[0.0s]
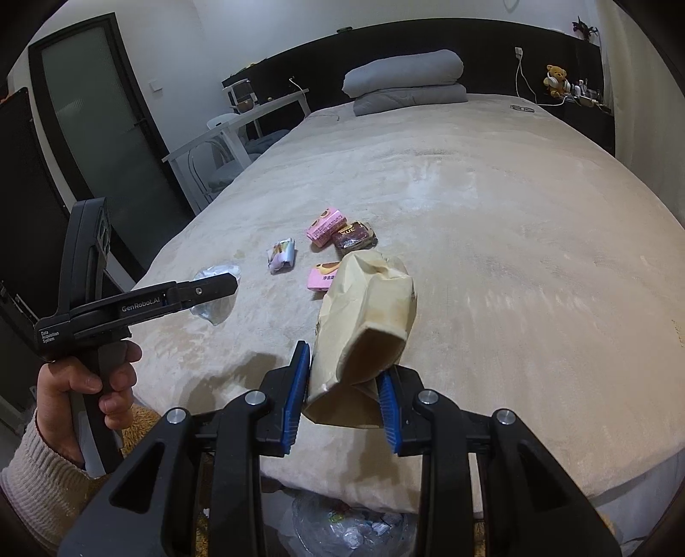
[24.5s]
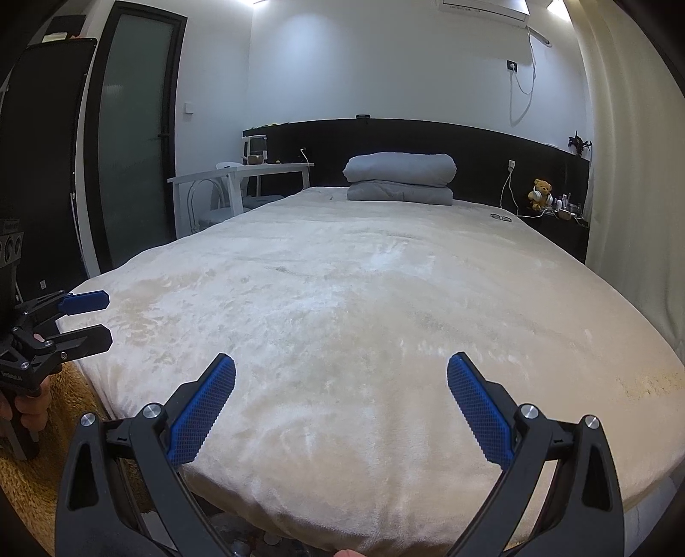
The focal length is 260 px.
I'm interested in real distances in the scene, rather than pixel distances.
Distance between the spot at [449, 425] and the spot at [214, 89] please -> about 2376 millimeters
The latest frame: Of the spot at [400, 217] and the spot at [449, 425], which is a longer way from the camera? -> the spot at [400, 217]
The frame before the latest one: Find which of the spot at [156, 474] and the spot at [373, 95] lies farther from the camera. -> the spot at [373, 95]
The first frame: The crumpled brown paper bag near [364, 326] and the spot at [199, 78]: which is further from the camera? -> the spot at [199, 78]
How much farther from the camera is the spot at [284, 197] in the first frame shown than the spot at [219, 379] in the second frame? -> 497 millimeters
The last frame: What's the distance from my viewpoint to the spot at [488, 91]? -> about 1356 millimeters
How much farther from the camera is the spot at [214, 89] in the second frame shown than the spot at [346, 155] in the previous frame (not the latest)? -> 802 millimeters
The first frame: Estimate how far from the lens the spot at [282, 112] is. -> about 1723 millimeters
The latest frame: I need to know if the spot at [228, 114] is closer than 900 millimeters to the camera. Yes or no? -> no
